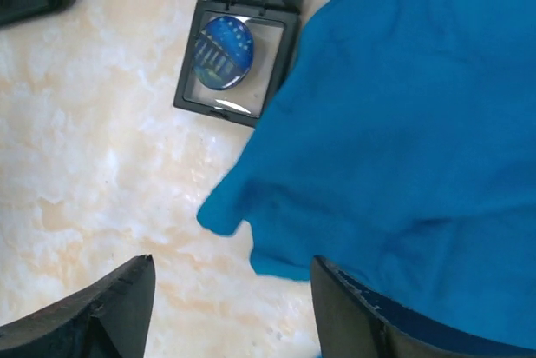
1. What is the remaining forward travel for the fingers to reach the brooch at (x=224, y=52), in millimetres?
140 mm.
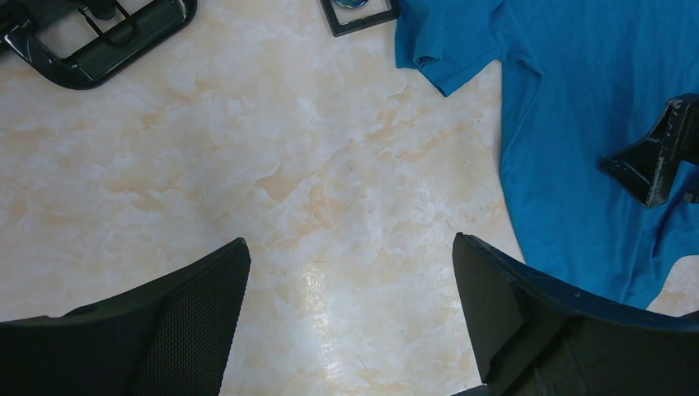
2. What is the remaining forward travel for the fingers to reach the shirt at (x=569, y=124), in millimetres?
228 mm.
